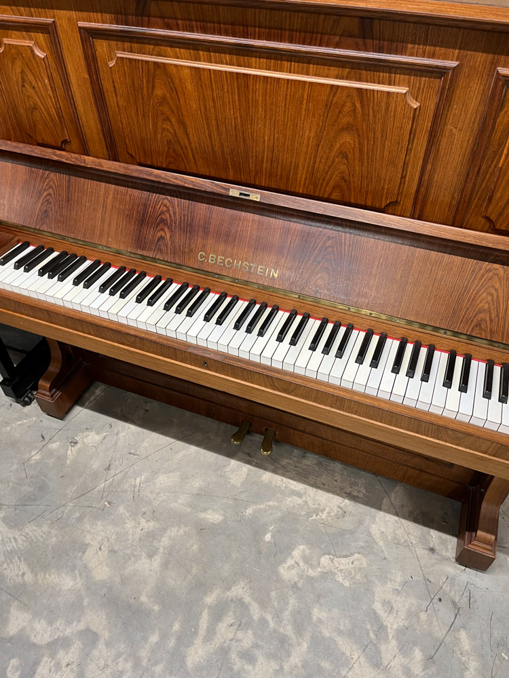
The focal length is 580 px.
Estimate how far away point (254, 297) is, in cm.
113.7
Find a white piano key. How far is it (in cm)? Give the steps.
Position in the image: (365, 367)
Edges: (357, 390), (376, 334)
Size in pixels = sqrt((376 - 357)^2 + (390 - 334)^2) = 59 px
Physical size ≈ 10.1 cm
Depth = focal length * physical size / size in pixels = 580 * 10.1 / 59 = 99.3 cm
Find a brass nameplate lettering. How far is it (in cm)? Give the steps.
Position in the image: (239, 265)
Edges: (198, 255), (277, 274)
Size in pixels = sqrt((277 - 198)^2 + (274 - 255)^2) = 81 px
Physical size ≈ 15.9 cm
Depth = focal length * physical size / size in pixels = 580 * 15.9 / 81 = 113.9 cm
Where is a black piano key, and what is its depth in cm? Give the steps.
Position in the image: (465, 373)
Edges: (462, 392), (468, 353)
Size in pixels = sqrt((468 - 462)^2 + (392 - 353)^2) = 39 px
Physical size ≈ 6.7 cm
Depth = focal length * physical size / size in pixels = 580 * 6.7 / 39 = 99.6 cm
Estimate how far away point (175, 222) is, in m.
1.165
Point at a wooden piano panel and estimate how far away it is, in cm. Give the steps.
Position in the image: (269, 112)
Edges: (92, 82), (429, 136)
Size in pixels = sqrt((429 - 92)^2 + (136 - 82)^2) = 341 px
Physical size ≈ 59.4 cm
Depth = focal length * physical size / size in pixels = 580 * 59.4 / 341 = 101.0 cm
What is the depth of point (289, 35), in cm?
92.1
